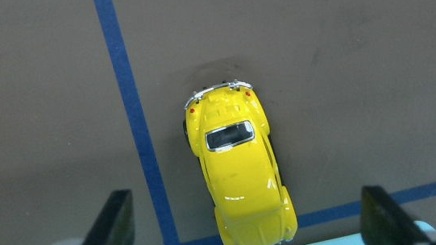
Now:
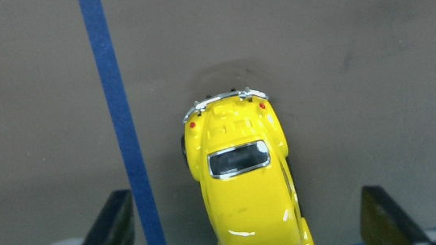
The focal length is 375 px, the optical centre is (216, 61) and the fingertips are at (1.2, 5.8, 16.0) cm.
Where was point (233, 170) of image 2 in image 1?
[225, 145]
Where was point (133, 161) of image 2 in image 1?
[143, 143]
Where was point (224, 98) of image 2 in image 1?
[217, 89]
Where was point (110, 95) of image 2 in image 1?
[124, 89]
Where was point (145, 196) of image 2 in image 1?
[153, 172]
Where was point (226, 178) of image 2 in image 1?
[220, 151]
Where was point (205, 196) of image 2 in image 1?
[204, 166]
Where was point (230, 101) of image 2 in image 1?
[222, 91]
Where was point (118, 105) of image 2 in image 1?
[130, 96]
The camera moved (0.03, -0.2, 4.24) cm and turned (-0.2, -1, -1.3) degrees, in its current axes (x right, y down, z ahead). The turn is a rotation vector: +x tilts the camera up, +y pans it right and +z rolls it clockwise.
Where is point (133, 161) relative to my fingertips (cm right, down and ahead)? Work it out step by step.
Match in image 1: (143, 143)
Lens distortion: small
Corrected for the turn = (143, 143) rotated by (0.2, 1, 1.3) degrees = (148, 140)
Shift in y = 140 − 161 = -21 px
Pixels from centre = 140 − 61 = 79 px
Depth = (focal length × move down − pixels from centre × move ahead) ÷ shift = (375 × (-0.2) − 79 × 4.24) ÷ (-21) = (-75 − 334.96) ÷ (-21) = -409.96 ÷ (-21) = 19.5 cm
Right of the camera = (x − centre x) × depth ÷ focal length = (133 − 216) × 19.5 ÷ 375 = -4.3 cm
Down from the camera = (y − centre y) × depth ÷ focal length = (161 − 61) × 19.5 ÷ 375 = 5.2 cm
Offset = (right, down, depth) − fingertips = (-4.3, 5.2, 19.5) − (1.2, 5.8, 16.0) = (-5.5, -0.6, 3.5) cm
If I closed now, would that point be between the fingertips? no
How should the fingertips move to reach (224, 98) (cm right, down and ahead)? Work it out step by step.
Match in image 1: (217, 89)
Lens distortion: small, but the shift is too small to rely on once the turn is undone
Depth ≈ 17.5 cm
Right of the camera = (x − centre x) × depth ÷ focal length = (224 − 216) × 17.5 ÷ 375 = 0.4 cm
Down from the camera = (y − centre y) × depth ÷ focal length = (98 − 61) × 17.5 ÷ 375 = 1.7 cm
Offset = (right, down, depth) − fingertips = (0.4, 1.7, 17.5) − (1.2, 5.8, 16.0) = (-0.8, -4.1, 1.5) cm
If I closed now, would that point be between the fingertips? no
